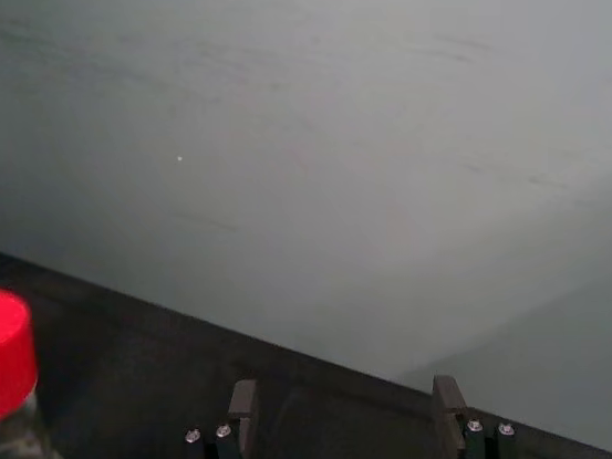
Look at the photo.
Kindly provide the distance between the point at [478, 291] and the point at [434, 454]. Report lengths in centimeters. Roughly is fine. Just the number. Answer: 37
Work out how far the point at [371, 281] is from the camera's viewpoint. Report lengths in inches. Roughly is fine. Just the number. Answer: 26
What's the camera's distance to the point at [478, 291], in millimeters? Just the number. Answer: 636
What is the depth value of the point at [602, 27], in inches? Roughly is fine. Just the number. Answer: 19
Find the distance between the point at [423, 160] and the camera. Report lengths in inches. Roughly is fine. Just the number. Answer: 23
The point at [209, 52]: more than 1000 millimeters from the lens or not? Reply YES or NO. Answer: NO
